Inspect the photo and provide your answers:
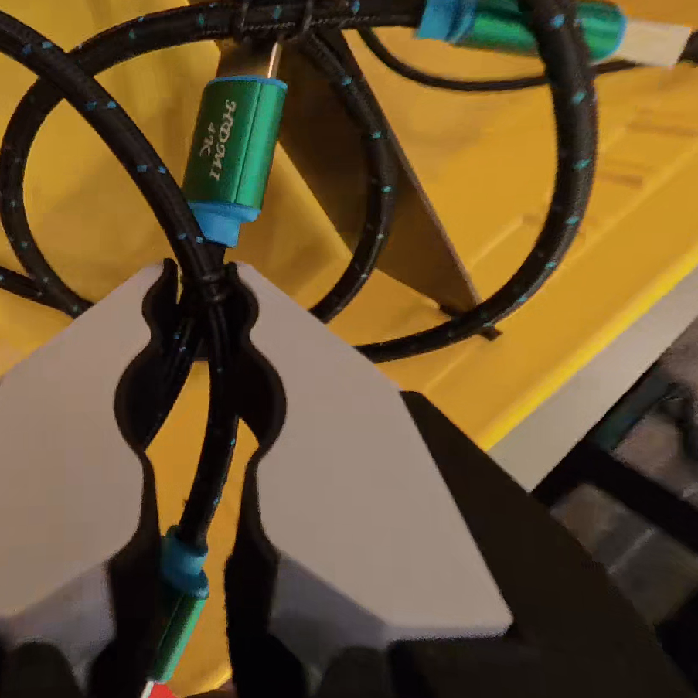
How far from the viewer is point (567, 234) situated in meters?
0.15

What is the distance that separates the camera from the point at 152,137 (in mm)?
199

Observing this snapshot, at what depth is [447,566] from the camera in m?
0.07

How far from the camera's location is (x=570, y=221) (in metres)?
0.14

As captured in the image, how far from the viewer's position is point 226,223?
4.75 inches

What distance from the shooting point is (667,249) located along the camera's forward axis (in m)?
0.20
